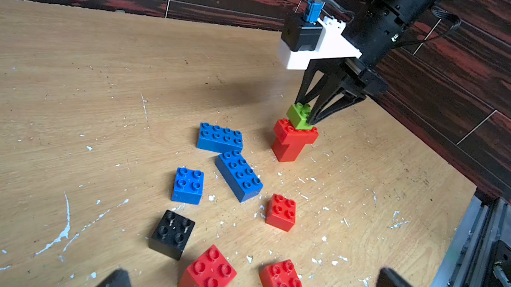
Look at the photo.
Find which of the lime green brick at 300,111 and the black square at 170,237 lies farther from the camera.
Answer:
The lime green brick, by depth.
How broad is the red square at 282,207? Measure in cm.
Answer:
Roughly 3.4 centimetres.
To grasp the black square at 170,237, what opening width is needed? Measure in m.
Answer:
I'd estimate 0.031 metres.
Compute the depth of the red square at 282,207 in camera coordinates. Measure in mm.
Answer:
That's 307 millimetres.
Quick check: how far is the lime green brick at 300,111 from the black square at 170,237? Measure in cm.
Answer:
Best guess: 22.1 centimetres.
